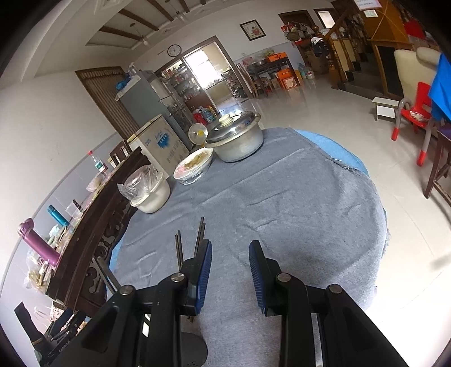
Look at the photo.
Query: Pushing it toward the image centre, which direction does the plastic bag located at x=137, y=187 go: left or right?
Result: right
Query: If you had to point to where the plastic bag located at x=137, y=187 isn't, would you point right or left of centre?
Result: right
